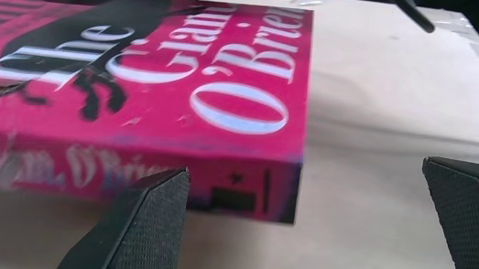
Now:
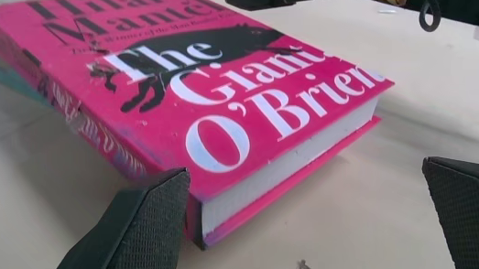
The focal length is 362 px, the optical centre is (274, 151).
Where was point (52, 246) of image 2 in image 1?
out of view
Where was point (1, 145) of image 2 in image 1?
out of view
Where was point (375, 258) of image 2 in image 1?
out of view
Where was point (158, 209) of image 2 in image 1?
on the gripper
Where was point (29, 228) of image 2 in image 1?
out of view
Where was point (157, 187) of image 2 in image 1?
on the gripper
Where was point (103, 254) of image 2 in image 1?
on the gripper
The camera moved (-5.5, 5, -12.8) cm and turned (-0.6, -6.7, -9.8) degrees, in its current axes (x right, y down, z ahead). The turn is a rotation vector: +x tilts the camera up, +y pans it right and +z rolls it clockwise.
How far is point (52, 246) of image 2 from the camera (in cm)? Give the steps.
In image 1: out of view, so can't triangulate
Depth ~ 16.3 cm
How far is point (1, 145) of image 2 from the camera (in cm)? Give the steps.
In image 1: out of view, so can't triangulate
Depth ~ 21.0 cm
